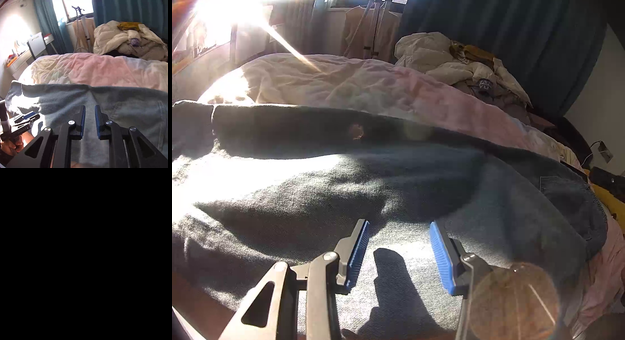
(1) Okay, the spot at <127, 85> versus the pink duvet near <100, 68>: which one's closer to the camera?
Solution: the spot at <127, 85>
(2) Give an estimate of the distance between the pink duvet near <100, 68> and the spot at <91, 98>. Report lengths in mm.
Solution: about 160 millimetres
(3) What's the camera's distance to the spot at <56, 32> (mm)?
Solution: about 1361 millimetres
